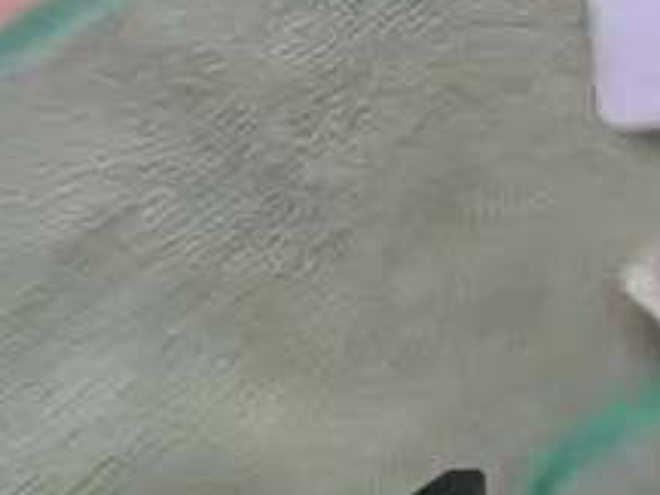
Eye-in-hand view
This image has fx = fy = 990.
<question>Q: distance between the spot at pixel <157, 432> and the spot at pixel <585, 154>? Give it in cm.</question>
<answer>10.3</answer>
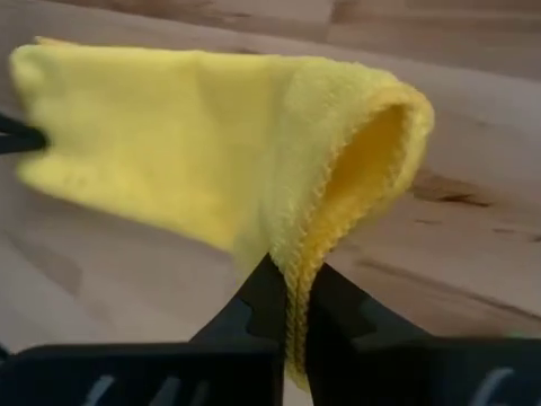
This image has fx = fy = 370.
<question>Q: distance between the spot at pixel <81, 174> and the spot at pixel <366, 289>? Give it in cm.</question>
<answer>18.6</answer>
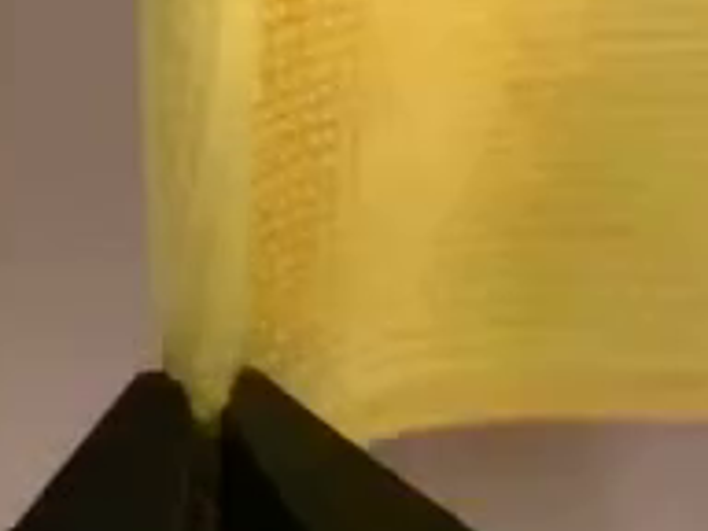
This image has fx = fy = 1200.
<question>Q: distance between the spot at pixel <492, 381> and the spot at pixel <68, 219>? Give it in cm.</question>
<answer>5.1</answer>
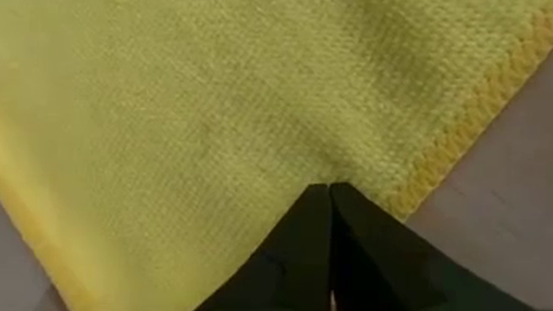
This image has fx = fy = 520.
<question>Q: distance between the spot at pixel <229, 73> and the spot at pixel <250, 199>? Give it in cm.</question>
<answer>2.8</answer>
